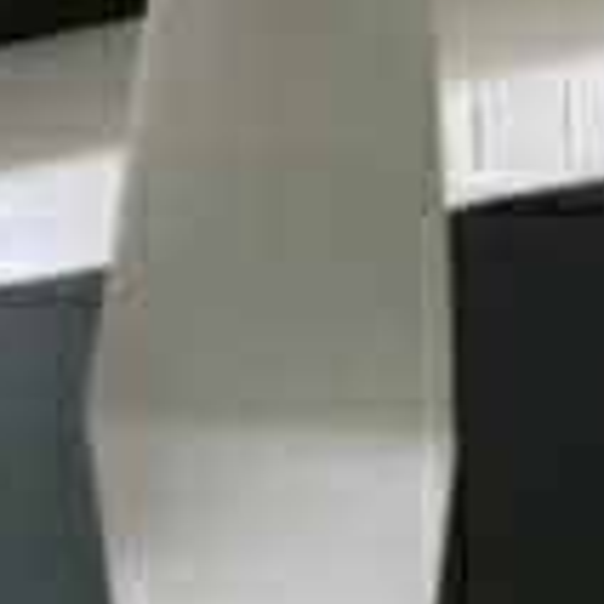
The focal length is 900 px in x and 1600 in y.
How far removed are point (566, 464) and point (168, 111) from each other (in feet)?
0.764

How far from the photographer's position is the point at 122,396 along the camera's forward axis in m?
0.077

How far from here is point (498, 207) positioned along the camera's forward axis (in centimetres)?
25.3

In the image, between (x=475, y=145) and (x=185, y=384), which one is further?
(x=475, y=145)

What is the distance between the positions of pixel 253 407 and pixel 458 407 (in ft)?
0.723

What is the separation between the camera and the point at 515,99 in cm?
20.1

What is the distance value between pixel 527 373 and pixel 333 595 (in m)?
0.207

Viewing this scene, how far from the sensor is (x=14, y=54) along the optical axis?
242 millimetres

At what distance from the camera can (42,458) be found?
0.316 m

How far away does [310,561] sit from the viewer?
0.082 meters

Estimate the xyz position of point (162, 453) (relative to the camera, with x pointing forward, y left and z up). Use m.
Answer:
(0.077, 0.012, -0.007)

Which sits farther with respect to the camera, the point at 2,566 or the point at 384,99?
the point at 2,566

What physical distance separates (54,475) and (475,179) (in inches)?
6.90

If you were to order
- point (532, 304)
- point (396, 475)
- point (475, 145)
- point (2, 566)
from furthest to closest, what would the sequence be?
1. point (2, 566)
2. point (532, 304)
3. point (475, 145)
4. point (396, 475)

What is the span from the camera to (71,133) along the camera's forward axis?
0.733 feet

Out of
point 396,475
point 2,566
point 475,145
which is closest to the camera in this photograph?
point 396,475

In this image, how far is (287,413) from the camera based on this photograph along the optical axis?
76 mm

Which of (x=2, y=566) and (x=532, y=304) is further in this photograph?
(x=2, y=566)

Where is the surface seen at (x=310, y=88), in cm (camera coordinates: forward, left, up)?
(9.2, -0.1, 1.2)

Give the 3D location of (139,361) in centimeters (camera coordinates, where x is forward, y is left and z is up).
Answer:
(7.8, 1.4, -0.3)

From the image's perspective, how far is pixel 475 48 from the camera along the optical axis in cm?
20.3

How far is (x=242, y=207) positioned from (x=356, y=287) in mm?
12
